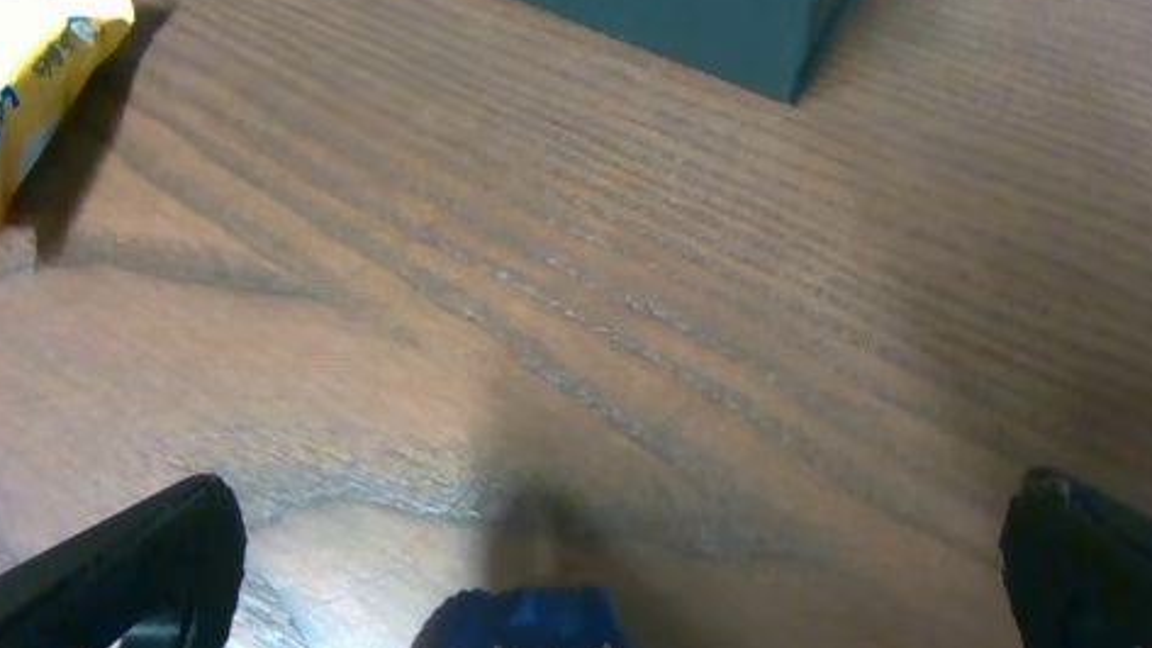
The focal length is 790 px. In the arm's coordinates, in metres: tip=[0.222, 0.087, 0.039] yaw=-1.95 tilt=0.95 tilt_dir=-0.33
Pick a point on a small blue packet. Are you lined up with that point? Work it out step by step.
Small blue packet: pixel (534, 634)
Spot straight below the gripper: (635, 583)
Gap right in the picture ≈ -0.015 m
Gap up in the picture ≈ -0.009 m
Picture right, in the arm's axes = (cos(yaw), sin(yaw)) = (cos(-1.95), sin(-1.95)) = (-0.370, -0.929)
Picture up, in the arm's axes = (-sin(yaw), cos(yaw)) = (0.929, -0.370)
Move = gap right × picture right + gap up × picture up = -0.015 × (-0.370, -0.929) + (-0.009) × (0.929, -0.370) = (-0.003, 0.017) m
Target = tip + move = (0.222, 0.087) + (-0.003, 0.017) = (0.219, 0.104) m
Distance to move = √((-0.003)² + 0.017²) = 0.017 m
Lined up (within 0.02 m)? 0.017 < 0.02, so yes
